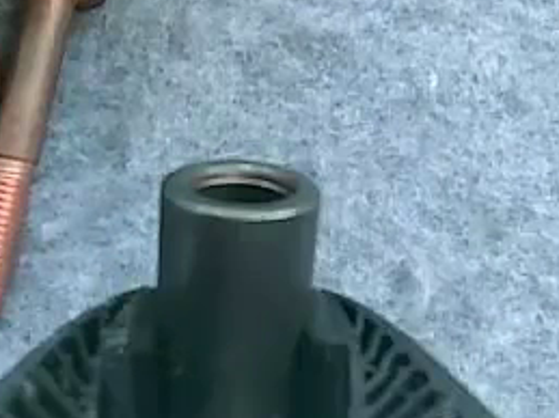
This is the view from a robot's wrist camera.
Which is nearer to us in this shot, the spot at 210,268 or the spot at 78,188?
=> spot at 210,268
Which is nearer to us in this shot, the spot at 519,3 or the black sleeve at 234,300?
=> black sleeve at 234,300
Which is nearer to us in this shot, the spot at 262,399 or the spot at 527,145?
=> spot at 262,399
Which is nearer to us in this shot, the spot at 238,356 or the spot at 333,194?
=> spot at 238,356
